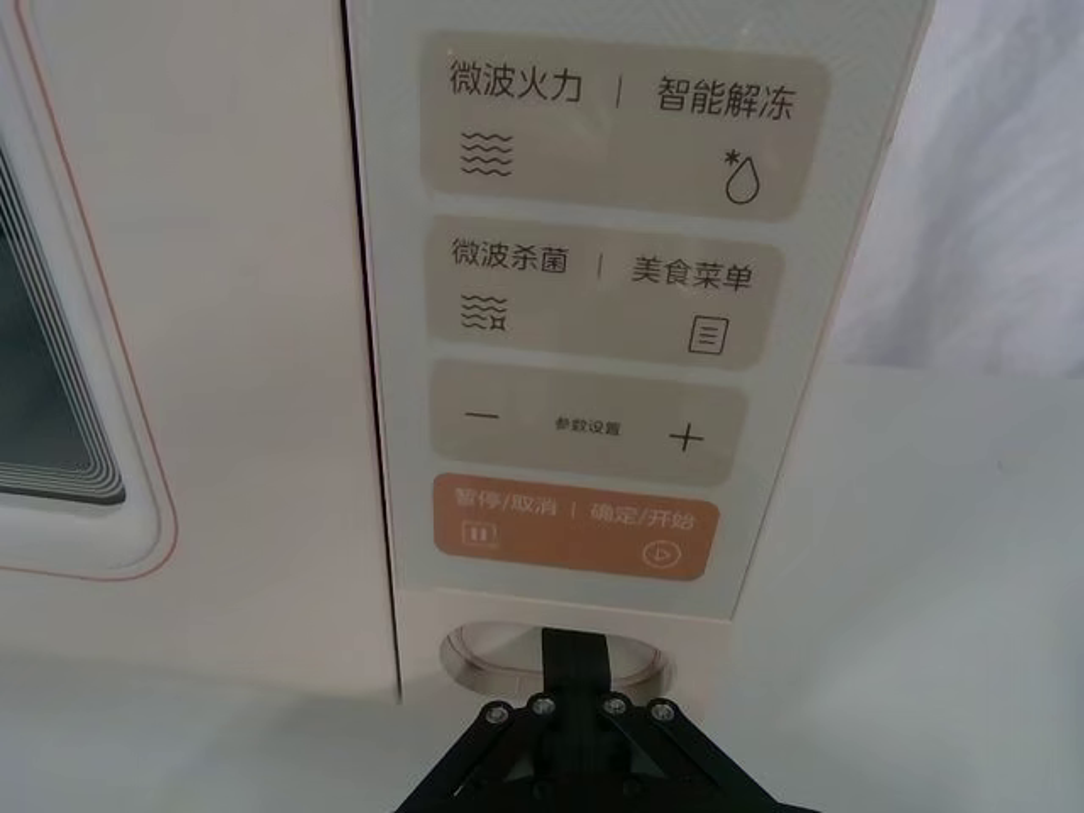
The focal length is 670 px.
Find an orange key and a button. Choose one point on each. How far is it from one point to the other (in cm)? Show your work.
Orange key: at (576, 525), depth ~ 13.8 cm
Button: at (637, 666), depth ~ 17.0 cm
Offset in the image plane ~ 4.5 cm
Depth offset = 17.0 - 13.8 = 3.2 cm
Straight-line distance = sqrt(offset in the image plane**2 + depth offset**2) = sqrt(4.5**2 + 3.2**2) = 5.5 cm
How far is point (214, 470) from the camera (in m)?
0.143
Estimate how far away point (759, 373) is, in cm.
11.6
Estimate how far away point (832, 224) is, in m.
0.101
